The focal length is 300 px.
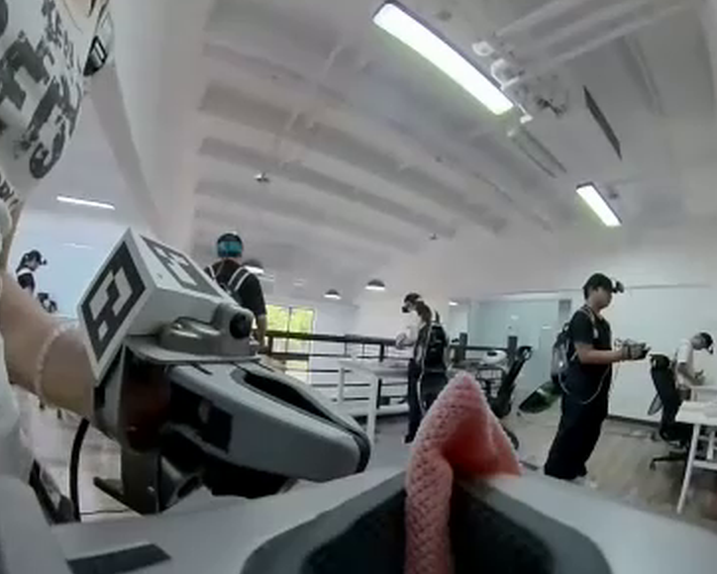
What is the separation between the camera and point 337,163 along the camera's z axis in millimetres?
4373

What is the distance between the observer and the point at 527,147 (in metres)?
2.388

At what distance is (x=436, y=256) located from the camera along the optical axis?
6.262 m

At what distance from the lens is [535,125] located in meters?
2.129

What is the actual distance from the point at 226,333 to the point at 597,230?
617.3cm

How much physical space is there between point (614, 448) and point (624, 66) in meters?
4.130

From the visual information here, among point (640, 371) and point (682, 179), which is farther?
point (640, 371)

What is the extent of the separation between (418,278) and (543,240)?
8.964ft

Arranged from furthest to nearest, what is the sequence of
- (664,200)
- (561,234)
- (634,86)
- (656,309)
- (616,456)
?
1. (561,234)
2. (656,309)
3. (664,200)
4. (616,456)
5. (634,86)

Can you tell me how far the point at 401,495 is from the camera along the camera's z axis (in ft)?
0.243

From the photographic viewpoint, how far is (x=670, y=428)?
172.7 cm

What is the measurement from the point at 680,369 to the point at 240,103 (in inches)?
248.52

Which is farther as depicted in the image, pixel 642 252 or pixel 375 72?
pixel 642 252

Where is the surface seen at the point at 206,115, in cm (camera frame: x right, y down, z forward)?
(-192.6, -207.5, 340.6)

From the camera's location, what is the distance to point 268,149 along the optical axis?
4141mm

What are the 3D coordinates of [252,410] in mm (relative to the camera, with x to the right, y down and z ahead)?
(-50, 55, 131)

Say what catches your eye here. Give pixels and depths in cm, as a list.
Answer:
- cloth (430, 527): 6.7 cm

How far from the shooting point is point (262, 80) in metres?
2.821
